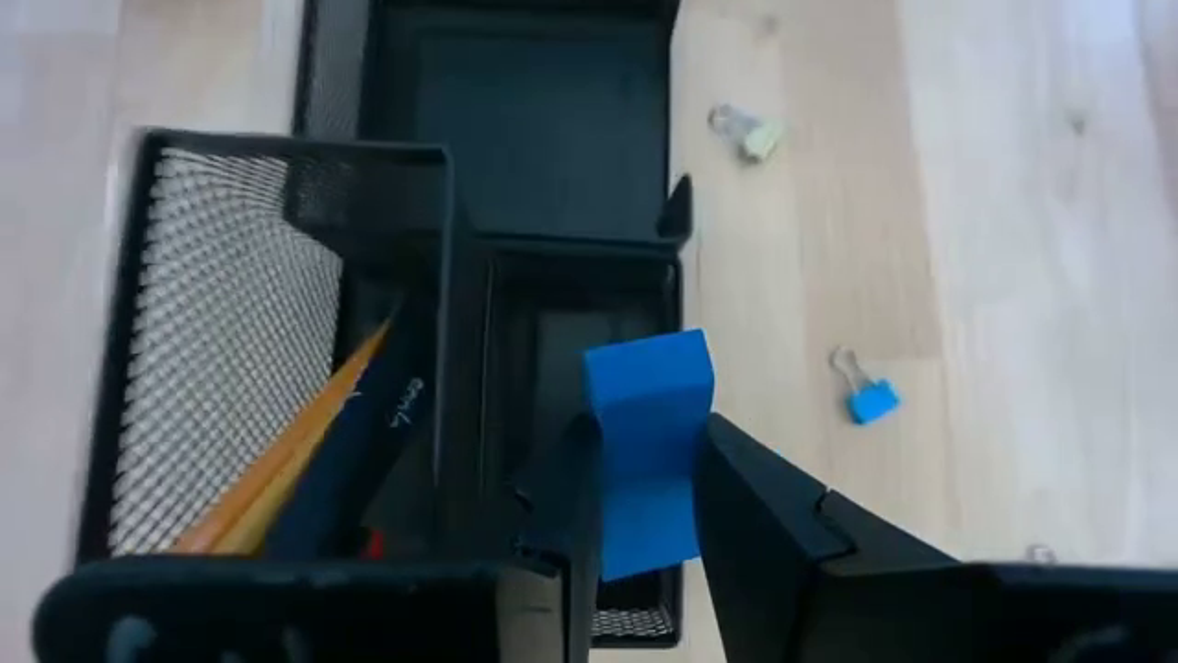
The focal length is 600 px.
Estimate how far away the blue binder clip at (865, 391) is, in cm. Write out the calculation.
Real size ≈ 2.7 cm
Endpoints: (840, 346), (880, 417)
Apparent size = √((880 - 840)² + (417 - 346)²) = 81 px
Depth = focal length · real size / apparent size = 600 · 2.7 / 81 = 20.0 cm
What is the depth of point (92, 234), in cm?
19.4
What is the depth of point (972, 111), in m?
0.22
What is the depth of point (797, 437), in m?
0.20
